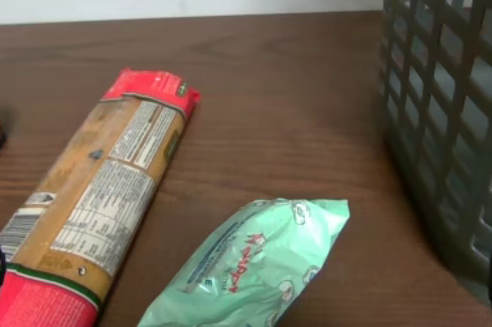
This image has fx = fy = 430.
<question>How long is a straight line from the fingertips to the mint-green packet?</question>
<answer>about 5.6 inches</answer>
